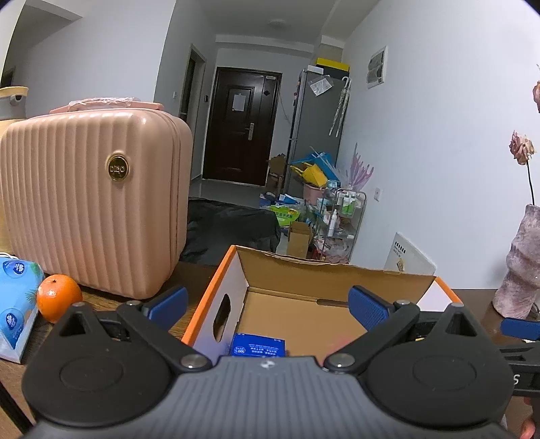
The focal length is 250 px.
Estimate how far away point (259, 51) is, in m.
3.667
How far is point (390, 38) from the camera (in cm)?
139.2
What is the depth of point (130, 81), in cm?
195.3
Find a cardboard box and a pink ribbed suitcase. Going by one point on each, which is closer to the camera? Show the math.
Cardboard box: pixel (299, 230), depth ≈ 210.2 cm
Pink ribbed suitcase: pixel (94, 185), depth ≈ 22.2 cm
Comparison: 22.2 < 210.2
Answer: pink ribbed suitcase
